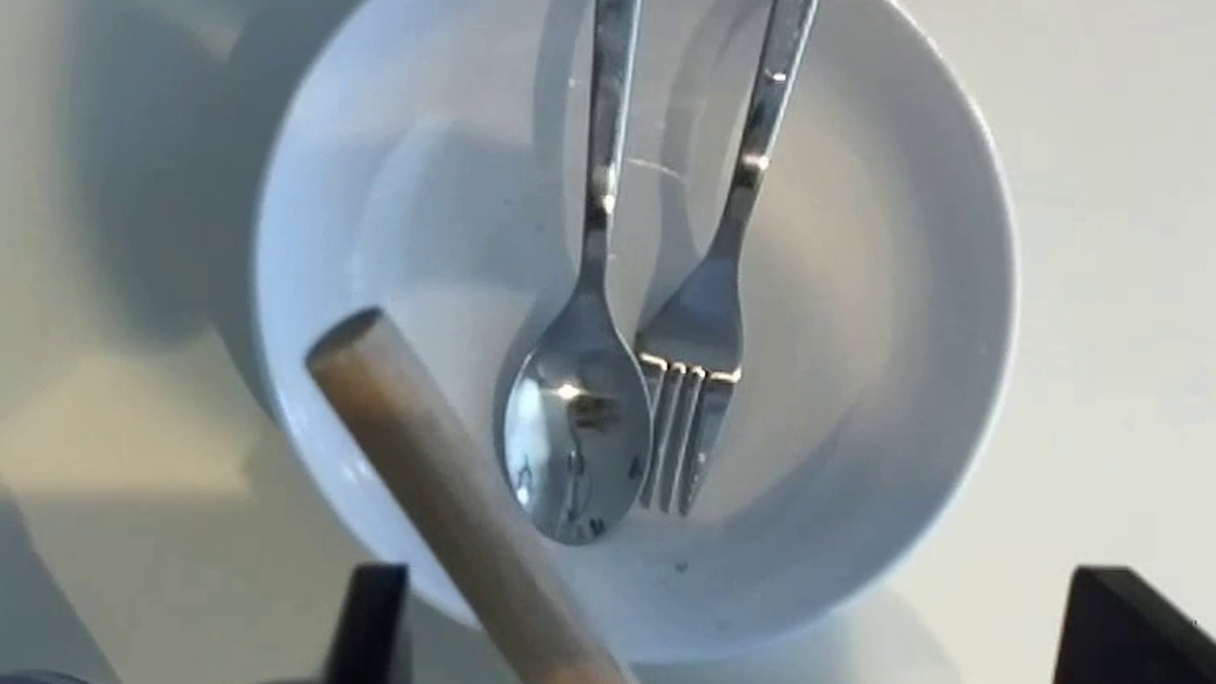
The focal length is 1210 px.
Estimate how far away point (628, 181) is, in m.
0.318
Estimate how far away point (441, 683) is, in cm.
32.3
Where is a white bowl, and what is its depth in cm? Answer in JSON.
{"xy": [875, 275], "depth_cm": 31.3}
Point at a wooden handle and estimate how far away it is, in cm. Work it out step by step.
Position in the image: (518, 605)
Opposite edges: (488, 636), (561, 586)
Span in the image = √((561 - 488)² + (636 - 586)²) = 88 px
True span ≈ 1.2 cm
Depth = focal length × true span / span in the image = 1210 × 1.2 / 88 = 16.5 cm
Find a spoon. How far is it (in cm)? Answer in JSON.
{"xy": [577, 446], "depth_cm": 30.7}
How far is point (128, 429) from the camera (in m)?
0.317
